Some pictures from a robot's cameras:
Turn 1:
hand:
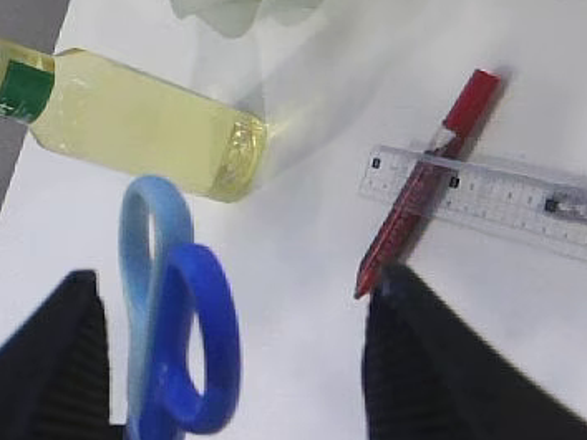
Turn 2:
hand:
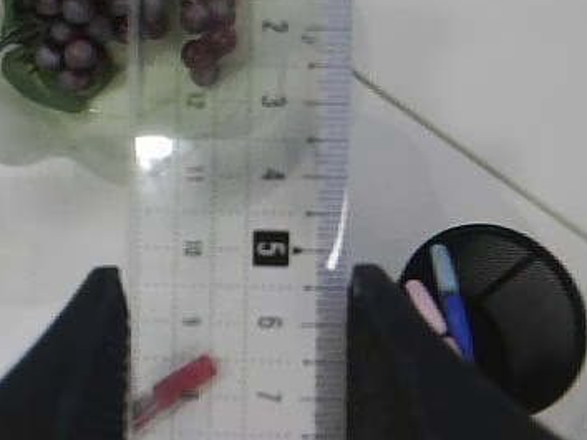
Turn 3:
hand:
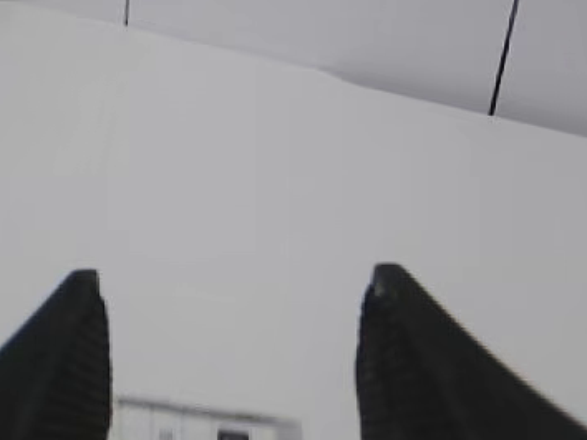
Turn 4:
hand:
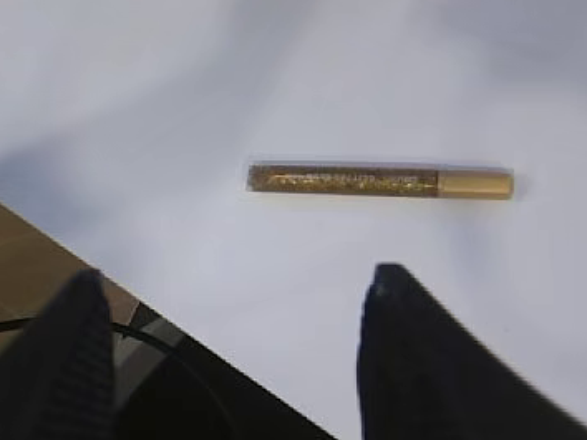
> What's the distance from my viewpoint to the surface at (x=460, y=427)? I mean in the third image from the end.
Approximately 81 millimeters
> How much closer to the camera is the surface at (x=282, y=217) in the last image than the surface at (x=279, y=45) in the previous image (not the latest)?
398 millimeters
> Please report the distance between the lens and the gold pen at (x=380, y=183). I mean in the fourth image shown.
Approximately 400 millimeters
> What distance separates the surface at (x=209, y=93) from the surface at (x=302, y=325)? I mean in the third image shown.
Approximately 346 millimeters
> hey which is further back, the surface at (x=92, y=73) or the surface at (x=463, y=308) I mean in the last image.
The surface at (x=92, y=73)
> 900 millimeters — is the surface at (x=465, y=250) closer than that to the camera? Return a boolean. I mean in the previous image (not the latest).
True
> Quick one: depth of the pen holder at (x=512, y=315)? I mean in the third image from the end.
Approximately 432 millimeters
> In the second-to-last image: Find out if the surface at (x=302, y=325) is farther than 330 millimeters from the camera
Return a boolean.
True
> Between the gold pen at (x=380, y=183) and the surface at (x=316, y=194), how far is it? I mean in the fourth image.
Approximately 36 millimeters
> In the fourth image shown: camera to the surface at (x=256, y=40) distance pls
Approximately 431 millimeters
